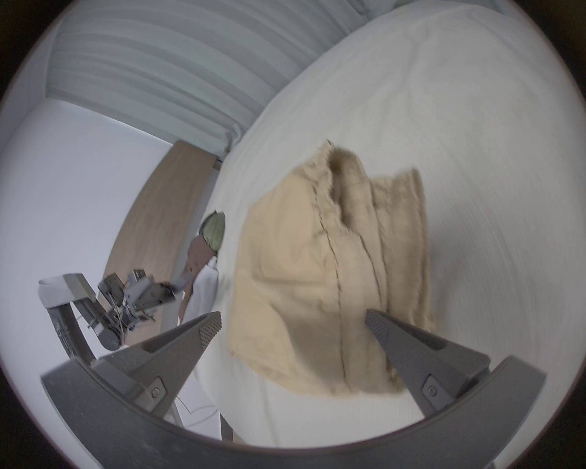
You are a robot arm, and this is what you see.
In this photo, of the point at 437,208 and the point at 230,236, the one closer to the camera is the point at 437,208.
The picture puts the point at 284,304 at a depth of 14 centimeters.
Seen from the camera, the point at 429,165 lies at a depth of 10 centimeters.
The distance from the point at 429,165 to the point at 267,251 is 19 centimeters.
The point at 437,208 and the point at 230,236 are 44 centimeters apart.
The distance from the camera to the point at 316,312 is 12 centimeters.
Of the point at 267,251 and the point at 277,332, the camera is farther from the point at 267,251.
